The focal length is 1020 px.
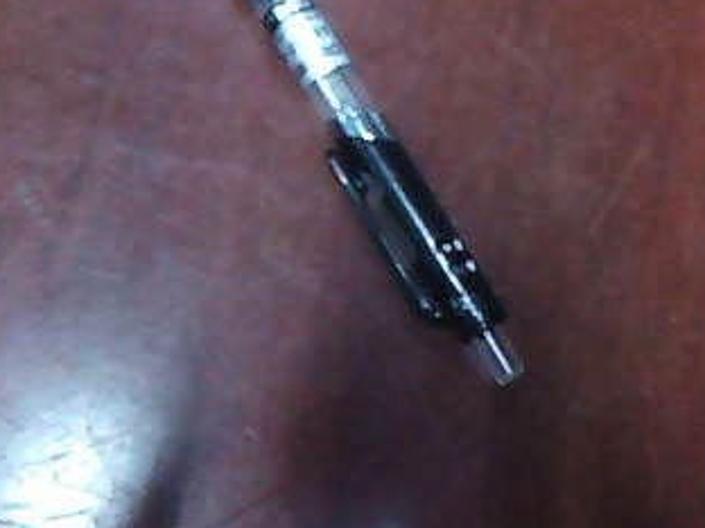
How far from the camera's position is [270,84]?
0.221 meters

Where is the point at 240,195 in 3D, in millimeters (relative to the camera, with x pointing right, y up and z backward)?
(-23, 14, -216)

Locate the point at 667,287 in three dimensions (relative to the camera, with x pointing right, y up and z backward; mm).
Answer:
(68, -5, -220)

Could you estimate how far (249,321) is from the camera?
21.1cm

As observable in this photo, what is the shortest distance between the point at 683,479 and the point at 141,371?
0.112 metres

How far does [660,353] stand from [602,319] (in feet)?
0.047

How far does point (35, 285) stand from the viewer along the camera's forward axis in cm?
20.9

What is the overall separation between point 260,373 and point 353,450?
0.024 meters

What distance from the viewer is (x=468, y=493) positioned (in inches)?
8.21

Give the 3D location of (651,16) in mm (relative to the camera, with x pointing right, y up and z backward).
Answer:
(70, 58, -232)

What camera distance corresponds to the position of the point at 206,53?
0.725ft

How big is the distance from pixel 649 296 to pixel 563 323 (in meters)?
0.020

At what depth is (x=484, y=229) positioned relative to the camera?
219 millimetres

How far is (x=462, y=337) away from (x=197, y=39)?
85 millimetres

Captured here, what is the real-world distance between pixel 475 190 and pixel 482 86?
0.080ft

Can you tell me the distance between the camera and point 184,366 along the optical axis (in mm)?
208

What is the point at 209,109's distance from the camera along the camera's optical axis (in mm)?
218

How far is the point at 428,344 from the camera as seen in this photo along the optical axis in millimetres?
213
